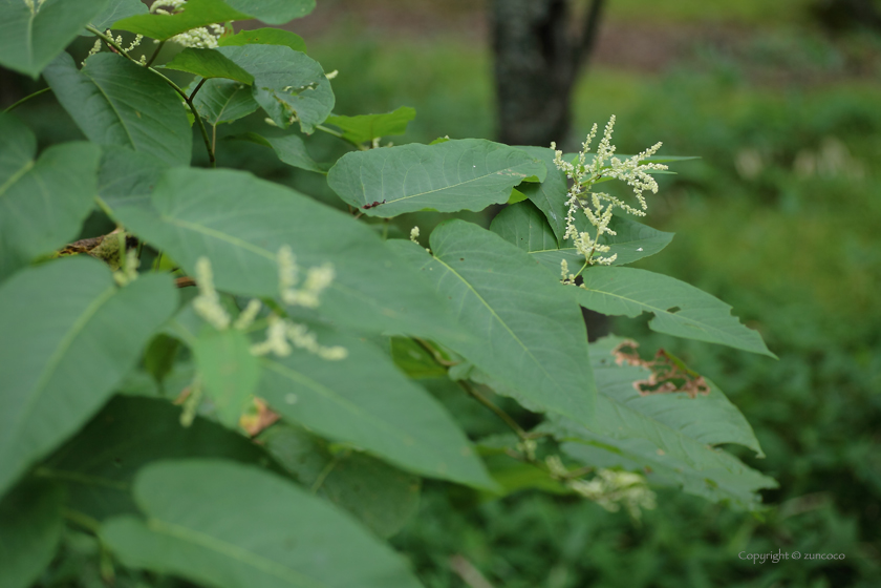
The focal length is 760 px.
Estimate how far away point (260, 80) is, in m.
0.432
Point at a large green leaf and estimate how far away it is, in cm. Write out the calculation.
Position in the image: (270, 226)
Edges: (119, 210), (443, 308)
Size in pixels = √((443 − 119)² + (308 − 210)²) = 338 px
Actual size ≈ 13.4 cm
Distance = focal length × actual size / size in pixels = 760 × 13.4 / 338 = 30.1 cm
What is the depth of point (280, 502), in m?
0.259
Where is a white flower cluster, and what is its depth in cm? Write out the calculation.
Position in the image: (275, 321)
Edges: (199, 293), (347, 350)
Size in pixels = √((347 − 199)² + (350 − 293)²) = 159 px
Actual size ≈ 5.8 cm
Distance = focal length × actual size / size in pixels = 760 × 5.8 / 159 = 27.7 cm
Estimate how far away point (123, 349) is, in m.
0.262
